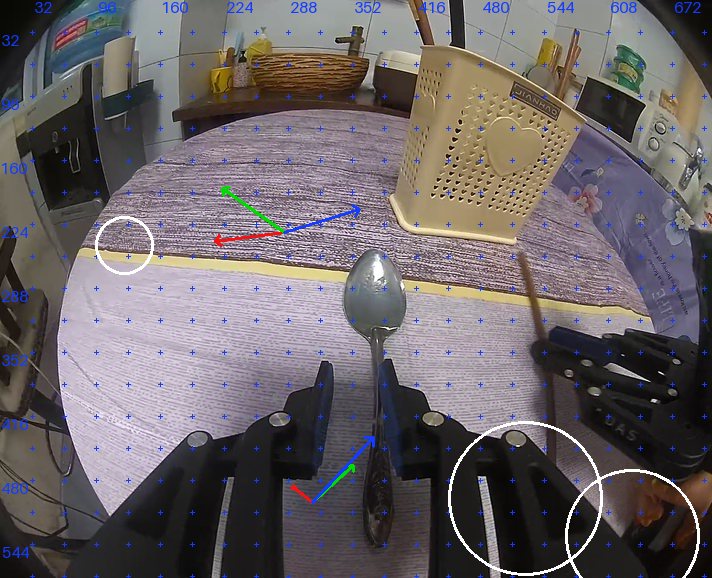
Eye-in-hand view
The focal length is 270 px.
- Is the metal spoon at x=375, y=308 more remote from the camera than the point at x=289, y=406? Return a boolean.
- true
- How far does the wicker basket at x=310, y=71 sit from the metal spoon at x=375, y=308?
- approx. 0.753 metres
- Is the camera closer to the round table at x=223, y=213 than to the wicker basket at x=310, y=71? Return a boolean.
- true
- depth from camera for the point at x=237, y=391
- approx. 0.119 metres
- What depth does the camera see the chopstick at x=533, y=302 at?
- approx. 0.194 metres
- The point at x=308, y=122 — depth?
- approx. 0.405 metres
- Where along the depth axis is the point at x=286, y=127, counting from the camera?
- approx. 0.371 metres
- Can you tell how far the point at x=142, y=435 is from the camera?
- approx. 0.090 metres
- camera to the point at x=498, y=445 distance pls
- approx. 0.064 metres
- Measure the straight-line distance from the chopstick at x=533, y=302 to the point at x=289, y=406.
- approx. 0.204 metres
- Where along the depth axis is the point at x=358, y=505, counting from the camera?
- approx. 0.094 metres
